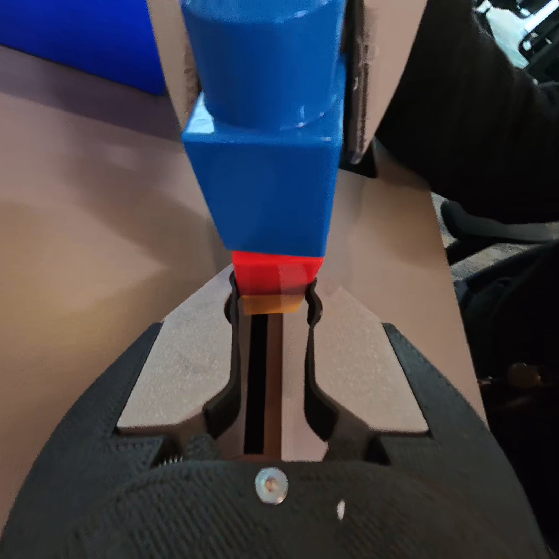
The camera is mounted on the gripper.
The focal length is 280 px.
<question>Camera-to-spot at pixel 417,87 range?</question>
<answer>9.5 inches</answer>
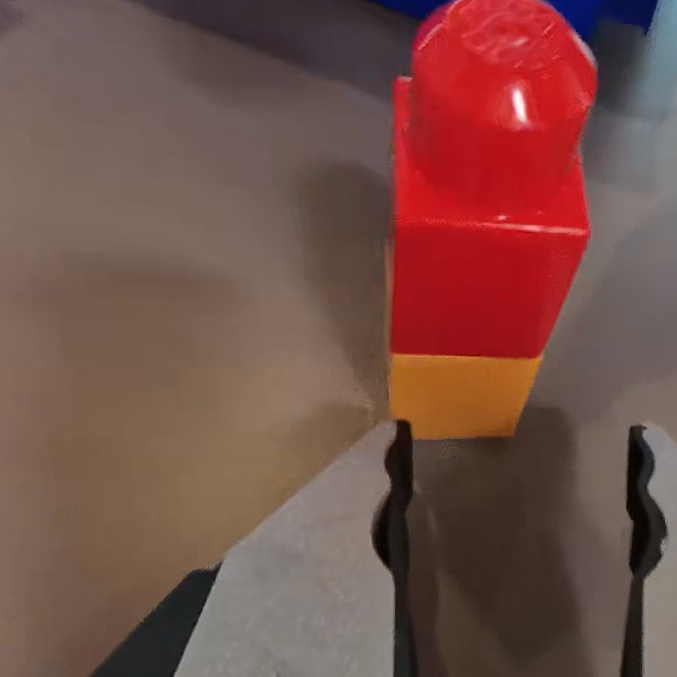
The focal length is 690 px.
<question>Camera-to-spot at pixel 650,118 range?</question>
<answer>9.4 inches</answer>
